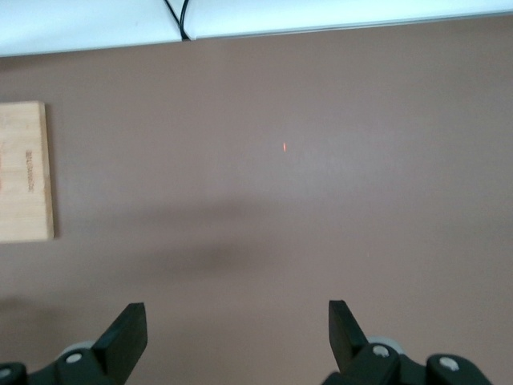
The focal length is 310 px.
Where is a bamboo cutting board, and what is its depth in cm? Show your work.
Location: (26, 196)
Endpoints: (26, 102), (26, 241)
Span in pixels = 241 - 102 = 139 px
Physical span ~ 24.0 cm
Distance = focal length * physical span / span in pixels = 310 * 24.0 / 139 = 53.5 cm
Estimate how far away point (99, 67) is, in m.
0.533
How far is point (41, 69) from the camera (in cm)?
53.7
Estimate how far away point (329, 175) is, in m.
0.523
